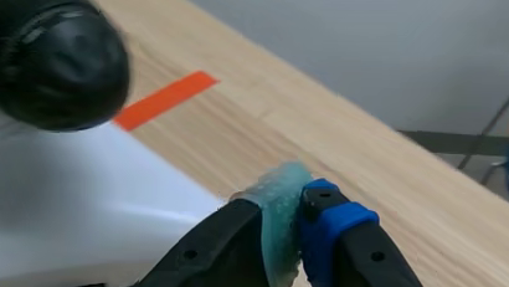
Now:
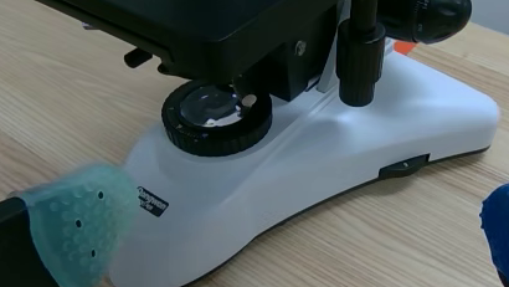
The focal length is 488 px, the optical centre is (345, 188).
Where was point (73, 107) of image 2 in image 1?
out of view
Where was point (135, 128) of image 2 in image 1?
out of view
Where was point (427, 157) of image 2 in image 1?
out of view
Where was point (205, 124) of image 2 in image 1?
out of view
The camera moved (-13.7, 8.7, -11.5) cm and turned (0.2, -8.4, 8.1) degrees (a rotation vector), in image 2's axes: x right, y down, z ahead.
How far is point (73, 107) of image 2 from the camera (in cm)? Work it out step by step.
Same point in image 1: out of view, so can't triangulate
Estimated depth ≈ 41.1 cm
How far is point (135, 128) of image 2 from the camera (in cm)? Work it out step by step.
Same point in image 1: out of view, so can't triangulate
Estimated depth ≈ 39.8 cm
